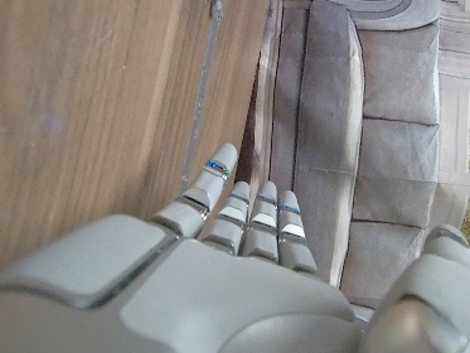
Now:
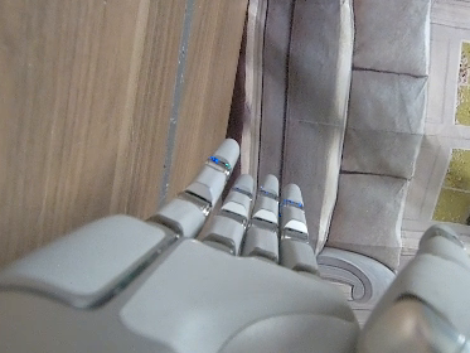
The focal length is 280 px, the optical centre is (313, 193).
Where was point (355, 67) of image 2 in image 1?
[366, 116]
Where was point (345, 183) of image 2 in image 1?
[357, 231]
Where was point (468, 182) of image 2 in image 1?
out of view
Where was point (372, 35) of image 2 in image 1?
[382, 86]
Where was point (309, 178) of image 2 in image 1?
[319, 227]
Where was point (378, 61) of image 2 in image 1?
[388, 110]
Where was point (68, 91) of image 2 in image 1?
[74, 165]
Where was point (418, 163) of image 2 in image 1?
[433, 212]
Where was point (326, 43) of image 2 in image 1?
[337, 93]
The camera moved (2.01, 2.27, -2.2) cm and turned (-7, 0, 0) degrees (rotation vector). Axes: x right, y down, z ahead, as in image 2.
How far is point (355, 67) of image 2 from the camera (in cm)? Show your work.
Same point in image 1: (366, 116)
Lens distortion: small, but non-square pixels can throw off triangulation
Depth ≈ 52.2 cm
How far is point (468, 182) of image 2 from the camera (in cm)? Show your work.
Same point in image 1: out of view, so can't triangulate
Depth ≈ 55.4 cm
